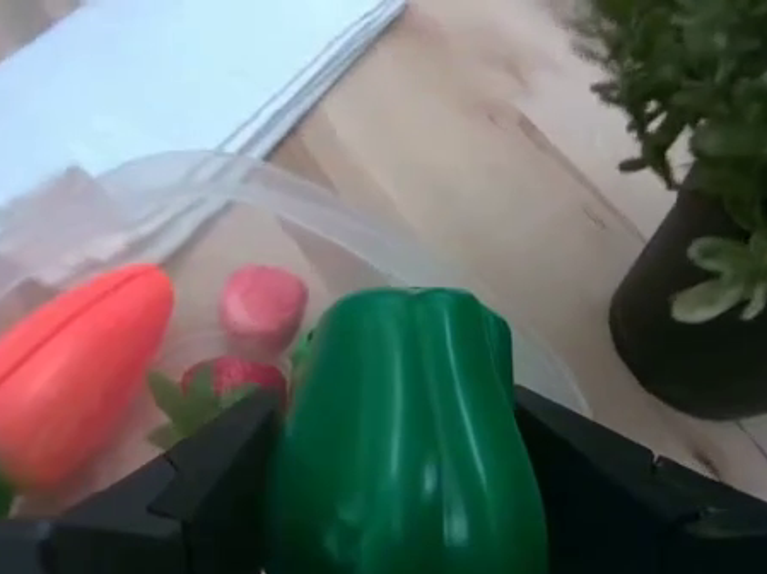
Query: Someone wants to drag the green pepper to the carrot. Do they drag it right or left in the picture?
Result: Left
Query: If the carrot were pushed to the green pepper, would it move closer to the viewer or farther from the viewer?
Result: Closer
